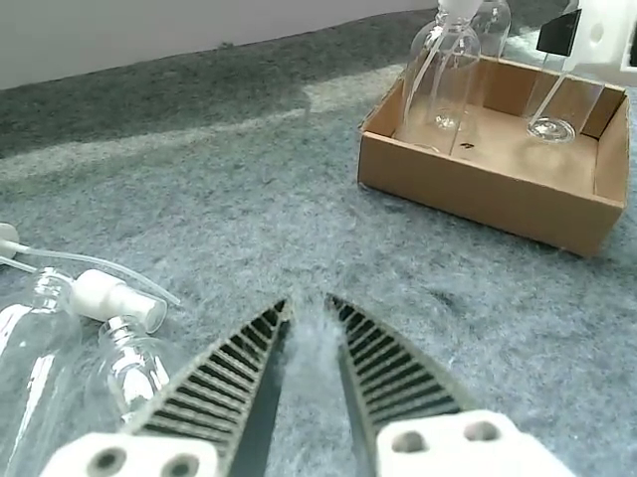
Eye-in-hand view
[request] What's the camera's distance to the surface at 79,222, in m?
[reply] Around 0.273 m.
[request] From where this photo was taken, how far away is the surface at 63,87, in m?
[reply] Looks like 0.380 m.
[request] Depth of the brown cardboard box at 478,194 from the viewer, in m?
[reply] Estimated at 0.270 m.
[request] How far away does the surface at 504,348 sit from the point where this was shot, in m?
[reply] Around 0.225 m.
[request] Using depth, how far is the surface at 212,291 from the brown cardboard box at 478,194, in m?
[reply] About 0.165 m.
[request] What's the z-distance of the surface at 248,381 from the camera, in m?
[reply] 0.101 m, roughly.
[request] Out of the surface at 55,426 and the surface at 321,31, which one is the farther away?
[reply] The surface at 321,31 lies farther out.
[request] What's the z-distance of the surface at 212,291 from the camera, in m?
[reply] Approximately 0.241 m.
